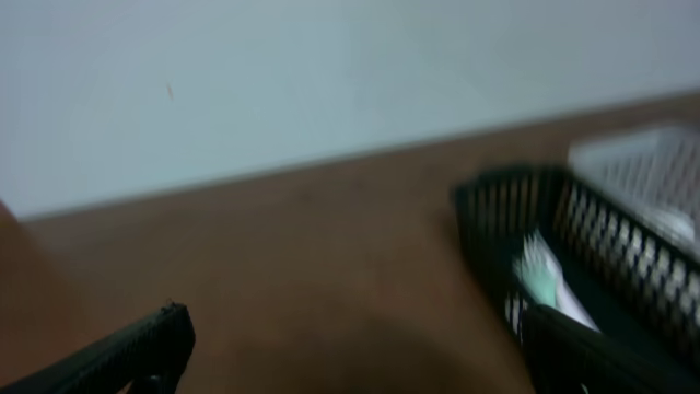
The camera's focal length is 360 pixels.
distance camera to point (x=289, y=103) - 56 centimetres
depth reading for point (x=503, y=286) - 29 centimetres
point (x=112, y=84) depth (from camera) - 51 centimetres
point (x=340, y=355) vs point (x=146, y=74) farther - point (x=146, y=74)
